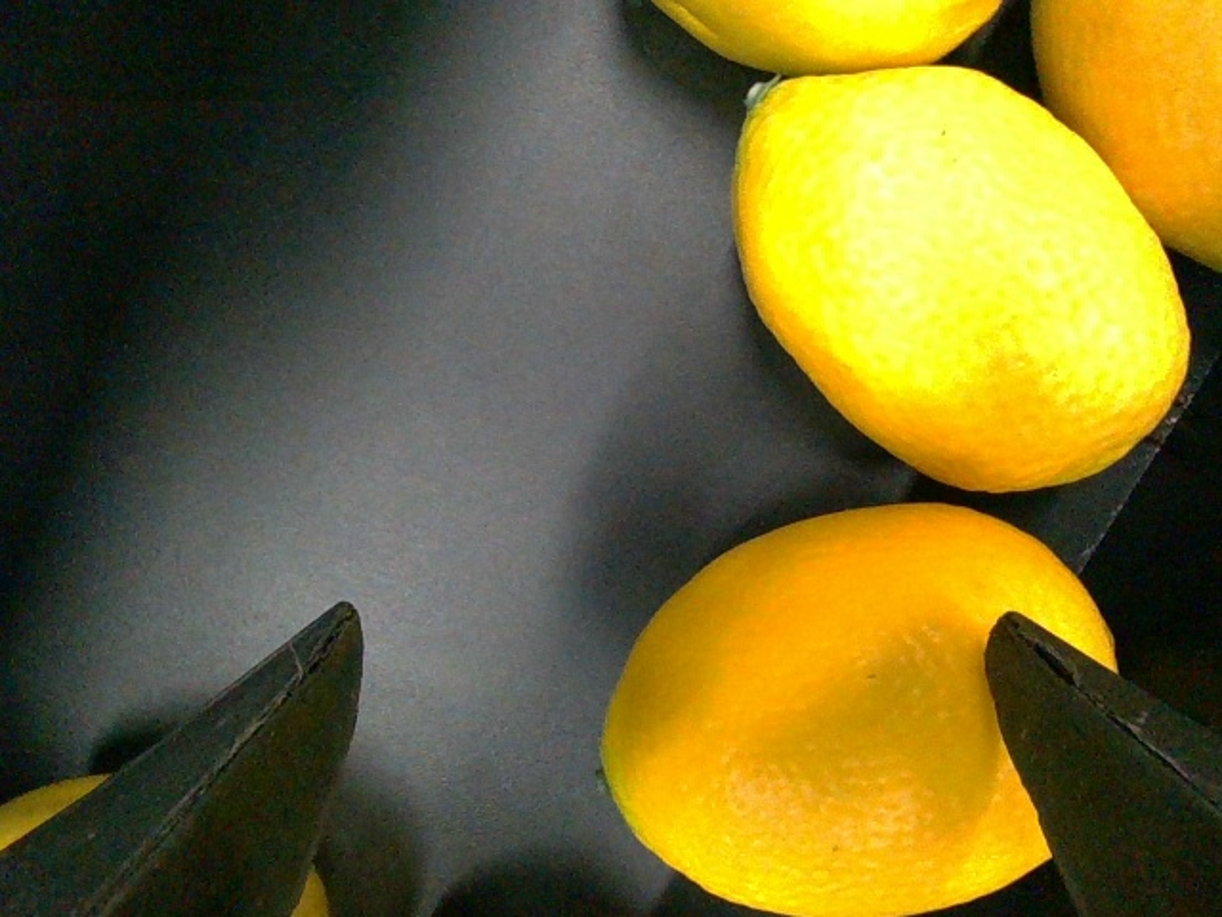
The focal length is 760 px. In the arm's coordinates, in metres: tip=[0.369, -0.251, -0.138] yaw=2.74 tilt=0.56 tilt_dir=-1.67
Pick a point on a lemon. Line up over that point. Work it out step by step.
Lemon: pixel (948, 258)
Where the gripper would land: (684, 611)
Error right in the picture ≈ 0.037 m
Error up in the picture ≈ 0.051 m
Picture right, in the arm's axes = (cos(yaw), sin(yaw)) = (cos(2.74), sin(2.74)) = (-0.920, 0.391)
Picture up, in the arm's axes = (-sin(yaw), cos(yaw)) = (-0.391, -0.920)
Move = error right · picture right + error up · picture up = 0.037 · (-0.920, 0.391) + 0.051 · (-0.391, -0.920) = (-0.054, -0.032) m
New position = tip + move = (0.369, -0.251) + (-0.054, -0.032) = (0.315, -0.283) m
Distance to move = √((-0.054)² + (-0.032)²) = 0.063 m
Lined up already (within 0.02 m)? 0.063 ≥ 0.02, so no
